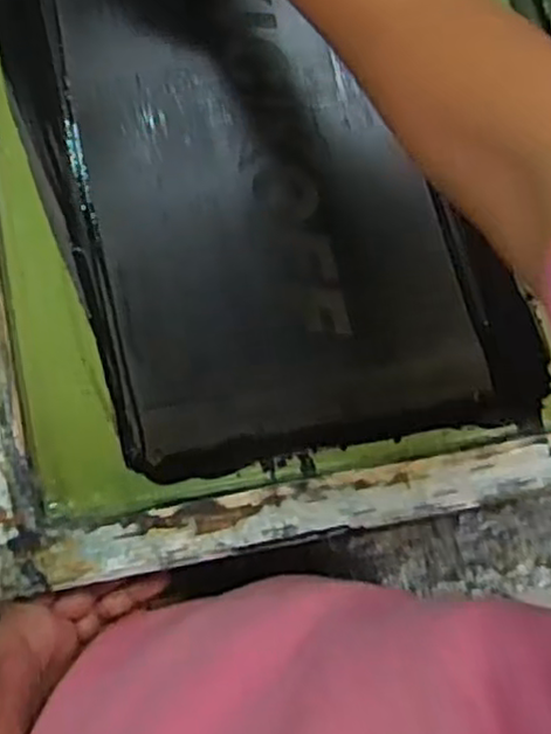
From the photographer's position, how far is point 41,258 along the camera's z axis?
48.8 cm

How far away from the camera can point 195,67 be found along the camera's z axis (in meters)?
0.509

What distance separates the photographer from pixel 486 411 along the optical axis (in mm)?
541

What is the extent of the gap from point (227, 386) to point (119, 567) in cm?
12.8

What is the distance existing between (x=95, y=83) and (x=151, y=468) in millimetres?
267

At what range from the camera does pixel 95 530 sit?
1.501 ft

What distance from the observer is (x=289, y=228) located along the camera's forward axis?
1.673 feet

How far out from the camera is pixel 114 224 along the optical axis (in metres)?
0.496

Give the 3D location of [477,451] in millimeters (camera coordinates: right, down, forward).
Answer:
(116, 44, 504)

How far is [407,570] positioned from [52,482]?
1.048 feet

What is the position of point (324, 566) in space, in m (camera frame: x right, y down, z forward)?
(0.032, 0.151, 0.669)

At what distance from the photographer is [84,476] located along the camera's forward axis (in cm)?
49.5

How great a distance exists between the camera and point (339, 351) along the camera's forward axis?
52.0 cm

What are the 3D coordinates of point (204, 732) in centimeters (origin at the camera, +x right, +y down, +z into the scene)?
(-3.5, 14.8, 35.6)

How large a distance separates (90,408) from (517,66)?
12.70 inches

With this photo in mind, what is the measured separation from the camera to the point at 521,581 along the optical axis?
70.3 cm
